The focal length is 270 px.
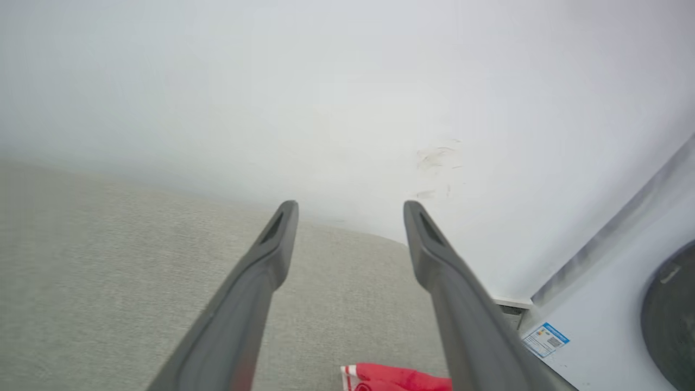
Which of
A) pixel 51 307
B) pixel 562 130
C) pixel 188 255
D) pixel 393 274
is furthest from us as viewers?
pixel 562 130

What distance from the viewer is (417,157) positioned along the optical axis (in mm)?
575

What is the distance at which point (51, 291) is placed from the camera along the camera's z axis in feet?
0.814

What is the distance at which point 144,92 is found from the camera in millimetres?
507

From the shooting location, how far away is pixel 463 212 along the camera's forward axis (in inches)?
25.44

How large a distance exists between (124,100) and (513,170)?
82.4 centimetres

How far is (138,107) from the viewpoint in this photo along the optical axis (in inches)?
20.57

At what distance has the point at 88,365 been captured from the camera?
0.210 m

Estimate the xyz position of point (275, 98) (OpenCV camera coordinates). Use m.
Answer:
(-0.136, -0.185, 0.514)

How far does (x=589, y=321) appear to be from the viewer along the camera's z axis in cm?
60.1

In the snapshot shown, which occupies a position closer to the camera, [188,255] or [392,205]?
[188,255]

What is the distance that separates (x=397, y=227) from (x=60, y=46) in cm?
78.5

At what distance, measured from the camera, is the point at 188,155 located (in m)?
0.577

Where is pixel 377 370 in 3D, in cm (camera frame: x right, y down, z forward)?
(3.0, 17.0, 25.4)

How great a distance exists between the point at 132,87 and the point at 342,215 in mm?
506

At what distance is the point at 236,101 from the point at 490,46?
1.568ft

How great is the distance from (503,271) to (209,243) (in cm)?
75.9

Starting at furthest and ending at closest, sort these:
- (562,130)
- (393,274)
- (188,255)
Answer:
(562,130) → (393,274) → (188,255)

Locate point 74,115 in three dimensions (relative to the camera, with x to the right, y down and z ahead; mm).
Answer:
(-566, -162, 531)

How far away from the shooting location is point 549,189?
1.989 ft

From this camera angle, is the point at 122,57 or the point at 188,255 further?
the point at 122,57

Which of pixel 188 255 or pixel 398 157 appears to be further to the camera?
pixel 398 157

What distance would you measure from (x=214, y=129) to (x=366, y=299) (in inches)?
17.67
